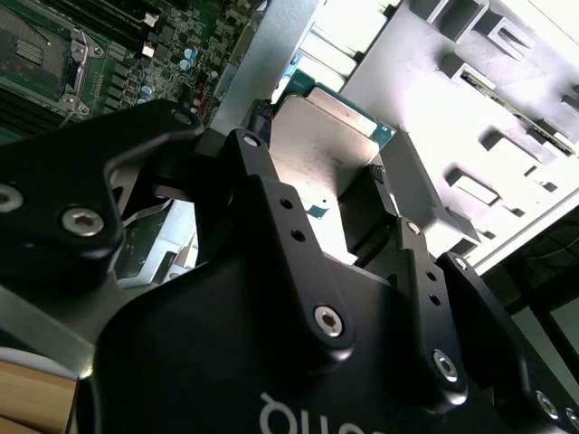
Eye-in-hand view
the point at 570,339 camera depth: 48.7 in.
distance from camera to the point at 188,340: 2.4 in.
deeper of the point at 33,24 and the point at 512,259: The point at 512,259.
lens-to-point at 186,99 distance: 11.9 in.
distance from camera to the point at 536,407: 3.2 in.
